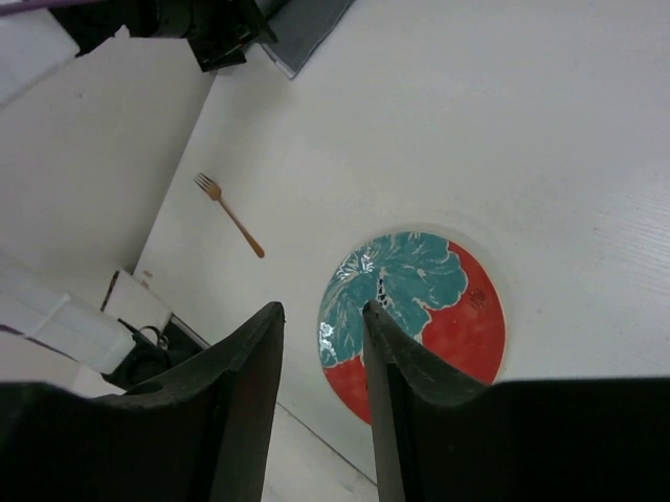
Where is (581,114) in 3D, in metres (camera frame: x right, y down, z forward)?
(0.236, -0.135, 0.395)

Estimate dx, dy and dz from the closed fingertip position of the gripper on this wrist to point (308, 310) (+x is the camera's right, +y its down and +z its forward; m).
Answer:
(-0.032, 0.053, 0.388)

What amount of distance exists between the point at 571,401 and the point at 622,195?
0.411m

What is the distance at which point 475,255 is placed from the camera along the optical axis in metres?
0.425

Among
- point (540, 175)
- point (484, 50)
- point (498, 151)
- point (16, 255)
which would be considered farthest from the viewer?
point (16, 255)

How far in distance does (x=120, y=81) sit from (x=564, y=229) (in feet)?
2.278

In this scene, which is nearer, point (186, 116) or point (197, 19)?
point (197, 19)

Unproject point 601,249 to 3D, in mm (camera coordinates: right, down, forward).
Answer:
(235, -4, 364)

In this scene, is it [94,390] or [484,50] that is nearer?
[484,50]

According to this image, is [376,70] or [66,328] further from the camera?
[376,70]

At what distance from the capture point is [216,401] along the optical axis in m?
0.069

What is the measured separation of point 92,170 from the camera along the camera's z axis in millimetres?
698

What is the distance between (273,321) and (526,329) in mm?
334

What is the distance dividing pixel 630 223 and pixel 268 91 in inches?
21.06

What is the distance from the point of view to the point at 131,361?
1.670 ft

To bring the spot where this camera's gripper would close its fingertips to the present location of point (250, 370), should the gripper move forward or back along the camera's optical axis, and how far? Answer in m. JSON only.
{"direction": "back", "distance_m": 0.057}

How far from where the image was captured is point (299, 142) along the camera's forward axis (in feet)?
1.977

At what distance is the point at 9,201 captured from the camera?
0.629 m

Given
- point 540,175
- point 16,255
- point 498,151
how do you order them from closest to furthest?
point 540,175
point 498,151
point 16,255

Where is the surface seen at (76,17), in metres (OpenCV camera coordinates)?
(-0.227, -0.207, 0.357)

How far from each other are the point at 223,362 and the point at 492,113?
443 millimetres

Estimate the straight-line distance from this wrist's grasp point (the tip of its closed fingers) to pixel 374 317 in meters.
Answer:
0.029

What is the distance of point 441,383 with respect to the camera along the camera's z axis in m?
0.075

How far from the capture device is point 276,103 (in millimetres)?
649

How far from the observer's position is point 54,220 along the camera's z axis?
2.245ft

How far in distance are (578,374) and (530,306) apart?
70 mm

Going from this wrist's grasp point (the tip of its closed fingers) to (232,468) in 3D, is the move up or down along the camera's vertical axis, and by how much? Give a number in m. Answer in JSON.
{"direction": "down", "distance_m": 0.021}
